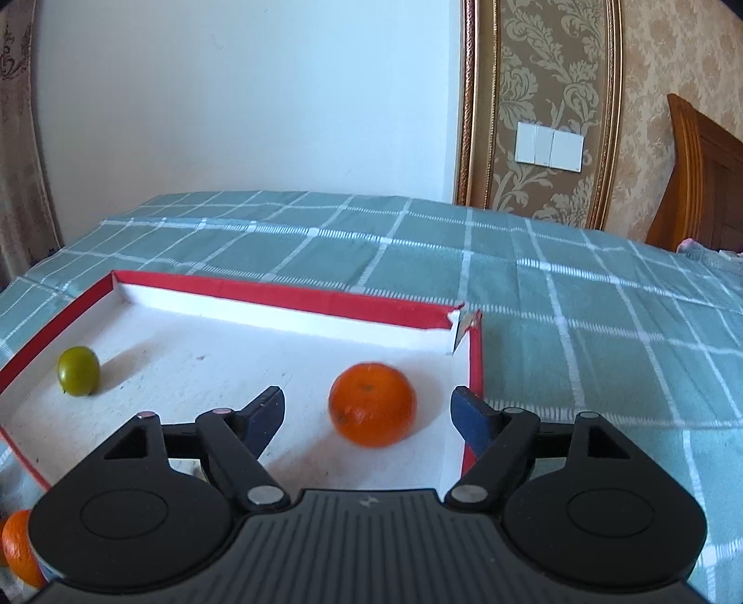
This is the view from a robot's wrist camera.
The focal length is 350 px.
Operator: After a left-right flip of the image, is the green tomato at (78, 368) to the left or right of the mandarin at (372, 399)?
A) right B) left
Robot: A
Operator: If the frame were rotated by one half-turn, where would the mandarin at (372, 399) sit relative to the green tomato at (78, 368), right or left?
A) left B) right
Robot: A
